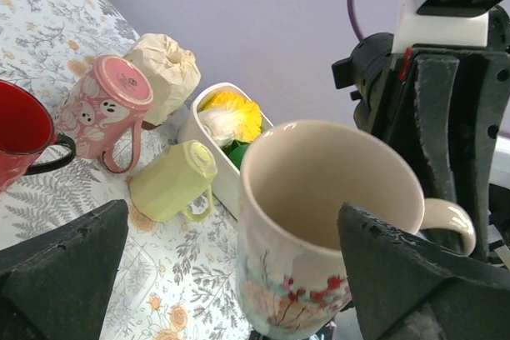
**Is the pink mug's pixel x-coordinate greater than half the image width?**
no

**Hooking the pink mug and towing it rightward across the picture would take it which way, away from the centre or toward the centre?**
toward the centre

